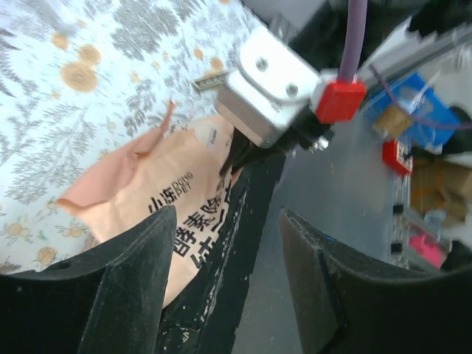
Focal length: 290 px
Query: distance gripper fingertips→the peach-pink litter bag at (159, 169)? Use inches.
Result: 5.2
